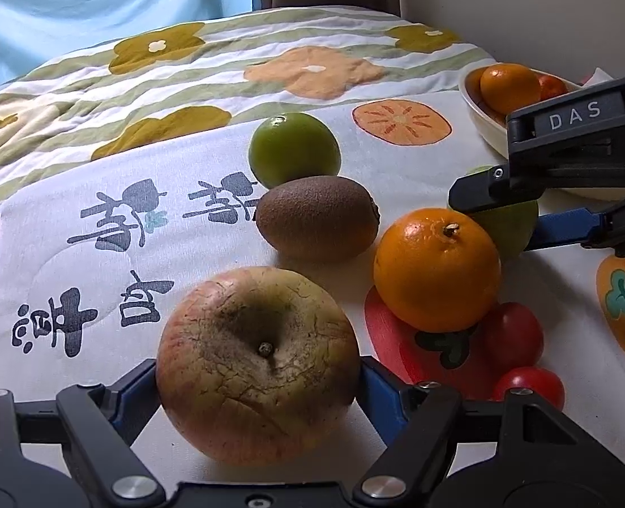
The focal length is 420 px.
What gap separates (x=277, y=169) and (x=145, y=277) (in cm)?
9.8

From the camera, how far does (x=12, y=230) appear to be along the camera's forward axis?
251 mm

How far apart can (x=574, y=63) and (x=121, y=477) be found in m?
1.20

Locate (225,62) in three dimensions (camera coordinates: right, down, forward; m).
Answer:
(-0.193, -0.449, 0.901)

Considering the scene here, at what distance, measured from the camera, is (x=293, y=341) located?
4.94 inches

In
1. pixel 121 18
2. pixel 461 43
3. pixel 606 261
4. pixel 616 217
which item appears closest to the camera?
pixel 616 217

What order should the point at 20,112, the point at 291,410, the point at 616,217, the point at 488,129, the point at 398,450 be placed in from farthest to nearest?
the point at 20,112 → the point at 488,129 → the point at 616,217 → the point at 291,410 → the point at 398,450

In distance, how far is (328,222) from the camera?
21.5cm

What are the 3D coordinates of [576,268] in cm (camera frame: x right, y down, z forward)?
(17.0, 0.7, 23.2)

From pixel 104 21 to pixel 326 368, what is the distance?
5.155 feet

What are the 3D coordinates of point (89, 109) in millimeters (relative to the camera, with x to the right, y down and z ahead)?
(-482, -329, 802)

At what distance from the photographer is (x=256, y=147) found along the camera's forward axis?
0.24 meters

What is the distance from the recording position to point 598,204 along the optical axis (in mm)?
268

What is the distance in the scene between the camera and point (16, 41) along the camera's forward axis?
42.83 inches

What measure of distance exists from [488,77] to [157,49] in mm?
940

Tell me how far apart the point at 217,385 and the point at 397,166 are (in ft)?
0.75

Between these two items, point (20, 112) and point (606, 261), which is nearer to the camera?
point (606, 261)

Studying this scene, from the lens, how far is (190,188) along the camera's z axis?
0.28 metres

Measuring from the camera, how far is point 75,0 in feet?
3.63

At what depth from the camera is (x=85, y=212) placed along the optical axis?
0.866ft

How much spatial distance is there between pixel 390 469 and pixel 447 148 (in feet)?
0.96

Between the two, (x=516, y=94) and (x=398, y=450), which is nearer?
(x=398, y=450)

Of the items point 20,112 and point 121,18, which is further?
point 121,18
